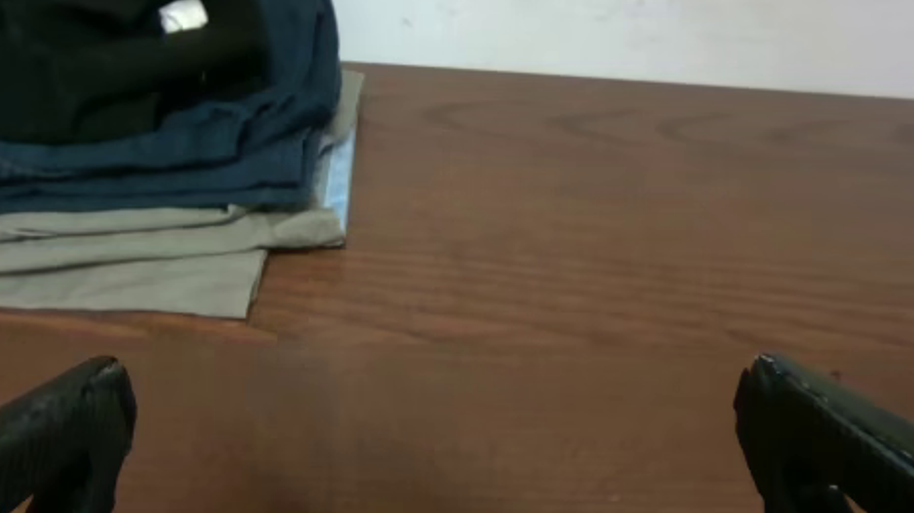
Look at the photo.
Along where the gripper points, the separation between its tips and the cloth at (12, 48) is 11 in.
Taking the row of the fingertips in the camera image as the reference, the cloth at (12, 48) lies above it.
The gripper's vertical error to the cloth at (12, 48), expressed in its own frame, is 1 in down.
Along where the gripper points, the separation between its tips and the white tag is 14 in.
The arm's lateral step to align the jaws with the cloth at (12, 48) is 10 in to the left.
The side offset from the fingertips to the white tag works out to 7 in to the left.
